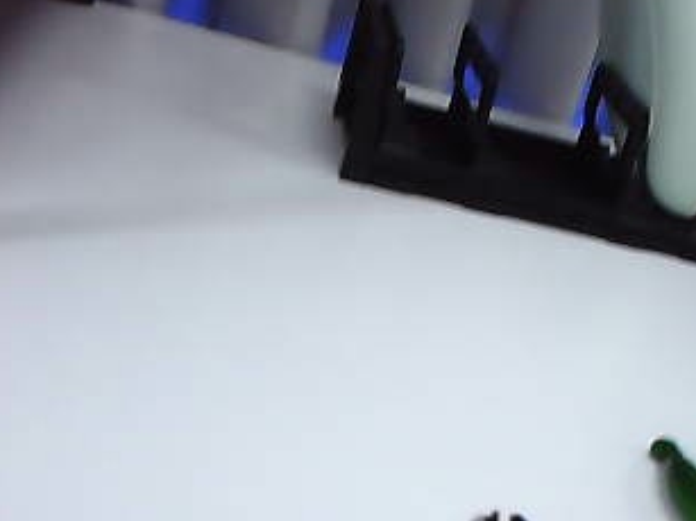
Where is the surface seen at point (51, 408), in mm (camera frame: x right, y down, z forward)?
(-92, 47, 339)

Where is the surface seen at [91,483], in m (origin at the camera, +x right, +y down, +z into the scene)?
(-0.074, 0.066, 0.312)

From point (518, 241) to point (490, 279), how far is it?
0.059 meters

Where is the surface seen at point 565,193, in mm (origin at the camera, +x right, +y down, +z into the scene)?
(127, -40, 597)

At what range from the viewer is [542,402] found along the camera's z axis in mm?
416

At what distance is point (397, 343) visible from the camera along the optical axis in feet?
1.414

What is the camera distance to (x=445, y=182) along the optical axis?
580mm

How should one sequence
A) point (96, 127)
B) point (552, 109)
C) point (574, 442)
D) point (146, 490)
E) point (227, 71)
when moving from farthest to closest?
point (552, 109), point (227, 71), point (96, 127), point (574, 442), point (146, 490)

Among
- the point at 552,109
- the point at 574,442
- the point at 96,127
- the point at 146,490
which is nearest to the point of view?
the point at 146,490

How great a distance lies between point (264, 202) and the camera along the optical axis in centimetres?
52.0

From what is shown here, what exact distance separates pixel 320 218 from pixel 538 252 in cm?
12.2

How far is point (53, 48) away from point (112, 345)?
30.4 cm

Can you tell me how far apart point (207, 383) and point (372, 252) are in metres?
0.152

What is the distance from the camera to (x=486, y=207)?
1.925 feet

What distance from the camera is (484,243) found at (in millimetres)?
548

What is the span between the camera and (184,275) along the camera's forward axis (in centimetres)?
43.5

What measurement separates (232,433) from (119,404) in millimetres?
37

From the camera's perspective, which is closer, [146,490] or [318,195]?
[146,490]

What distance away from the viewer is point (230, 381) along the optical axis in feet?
1.231

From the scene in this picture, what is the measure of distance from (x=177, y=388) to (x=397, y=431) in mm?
78

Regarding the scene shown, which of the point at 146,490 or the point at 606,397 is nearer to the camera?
the point at 146,490

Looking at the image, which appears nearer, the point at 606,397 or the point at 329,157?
the point at 606,397

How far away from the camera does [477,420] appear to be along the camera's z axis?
391mm
